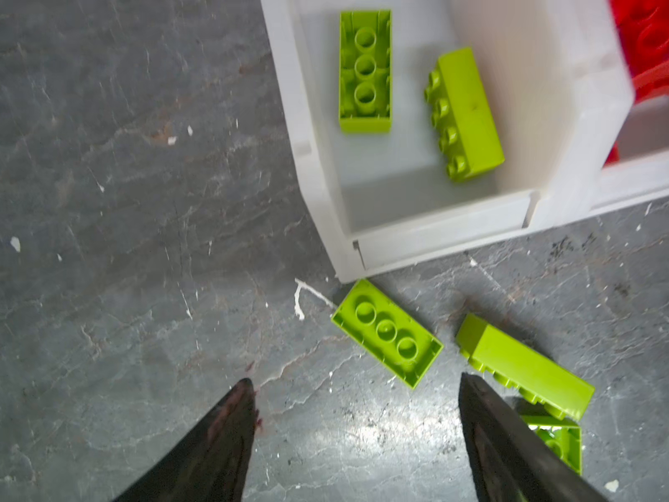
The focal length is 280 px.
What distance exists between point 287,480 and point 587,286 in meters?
0.23

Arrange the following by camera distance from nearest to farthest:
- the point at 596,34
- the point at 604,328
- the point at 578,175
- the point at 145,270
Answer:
the point at 596,34
the point at 578,175
the point at 604,328
the point at 145,270

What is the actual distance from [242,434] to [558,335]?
0.19 meters

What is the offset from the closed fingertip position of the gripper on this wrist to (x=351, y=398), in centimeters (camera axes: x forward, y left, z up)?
(9.1, -0.3, -4.3)

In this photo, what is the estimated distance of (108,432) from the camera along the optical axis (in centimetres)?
20.9

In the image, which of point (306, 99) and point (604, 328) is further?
point (604, 328)

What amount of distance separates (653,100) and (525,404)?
0.656 ft

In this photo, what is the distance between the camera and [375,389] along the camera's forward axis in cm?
18.5

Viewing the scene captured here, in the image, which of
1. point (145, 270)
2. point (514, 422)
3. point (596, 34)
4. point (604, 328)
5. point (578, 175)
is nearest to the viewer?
point (514, 422)

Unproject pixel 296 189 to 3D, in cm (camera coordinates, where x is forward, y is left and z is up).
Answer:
(19.3, 2.5, 4.0)

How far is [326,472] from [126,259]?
0.19 metres

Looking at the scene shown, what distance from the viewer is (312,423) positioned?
0.19 m

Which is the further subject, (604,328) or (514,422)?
(604,328)

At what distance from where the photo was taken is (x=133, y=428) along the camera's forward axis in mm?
207

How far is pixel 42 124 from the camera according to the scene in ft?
0.72

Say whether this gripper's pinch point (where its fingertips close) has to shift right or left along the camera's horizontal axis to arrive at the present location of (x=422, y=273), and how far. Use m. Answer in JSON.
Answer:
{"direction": "right", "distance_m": 0.051}

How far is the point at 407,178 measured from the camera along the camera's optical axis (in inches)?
7.09

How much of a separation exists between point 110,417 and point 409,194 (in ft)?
0.80

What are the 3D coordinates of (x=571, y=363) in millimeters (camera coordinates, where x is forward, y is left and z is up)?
(168, -152, -67)

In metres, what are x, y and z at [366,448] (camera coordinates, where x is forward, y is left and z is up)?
(0.185, -0.022, -0.118)

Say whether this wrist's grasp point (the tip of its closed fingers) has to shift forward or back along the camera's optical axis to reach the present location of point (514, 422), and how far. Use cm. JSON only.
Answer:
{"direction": "back", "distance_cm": 2.7}

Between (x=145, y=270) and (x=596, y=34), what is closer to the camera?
(x=596, y=34)

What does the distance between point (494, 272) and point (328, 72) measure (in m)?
0.17

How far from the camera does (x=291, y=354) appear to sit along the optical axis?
0.19 m

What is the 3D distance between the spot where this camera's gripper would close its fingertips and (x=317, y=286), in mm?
100

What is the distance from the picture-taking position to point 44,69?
0.22 meters

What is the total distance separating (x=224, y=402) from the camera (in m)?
0.08
